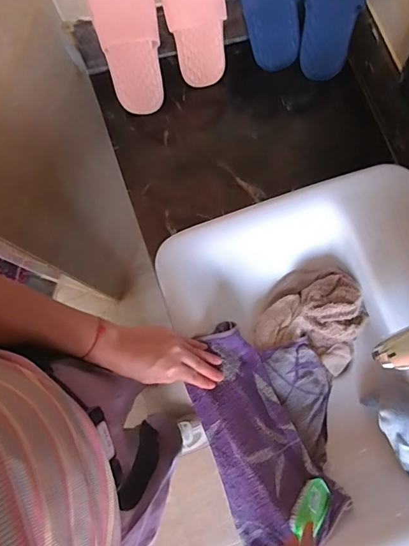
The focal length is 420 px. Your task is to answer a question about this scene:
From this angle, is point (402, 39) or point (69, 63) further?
point (69, 63)

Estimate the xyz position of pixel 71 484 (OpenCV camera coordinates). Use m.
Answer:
(-0.103, 0.168, 0.337)

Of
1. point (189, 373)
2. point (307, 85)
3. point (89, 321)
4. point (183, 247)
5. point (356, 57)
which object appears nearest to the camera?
point (89, 321)

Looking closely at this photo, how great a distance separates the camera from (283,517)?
549 mm

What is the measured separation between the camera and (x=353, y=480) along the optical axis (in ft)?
2.062

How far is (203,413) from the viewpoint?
22.68 inches

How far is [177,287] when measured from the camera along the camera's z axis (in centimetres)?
60.4

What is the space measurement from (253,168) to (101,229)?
515 mm

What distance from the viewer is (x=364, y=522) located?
1.922ft

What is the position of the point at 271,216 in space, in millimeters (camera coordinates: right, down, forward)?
(106, -87, 634)

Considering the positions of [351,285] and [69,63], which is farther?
[69,63]

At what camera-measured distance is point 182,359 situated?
0.535 meters

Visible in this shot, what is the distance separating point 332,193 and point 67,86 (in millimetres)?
523

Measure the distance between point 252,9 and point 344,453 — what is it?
2.425 ft

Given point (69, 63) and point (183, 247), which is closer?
point (183, 247)

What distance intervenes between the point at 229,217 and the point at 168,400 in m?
0.828

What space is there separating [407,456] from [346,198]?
38.3 centimetres

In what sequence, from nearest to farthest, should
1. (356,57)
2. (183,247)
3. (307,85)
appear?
(183,247), (356,57), (307,85)

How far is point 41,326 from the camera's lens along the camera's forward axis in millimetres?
441

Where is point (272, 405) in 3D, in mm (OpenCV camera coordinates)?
(104, 199, 612)

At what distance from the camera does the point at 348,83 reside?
792 mm

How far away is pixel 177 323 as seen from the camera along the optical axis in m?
0.605

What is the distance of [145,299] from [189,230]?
74.3cm
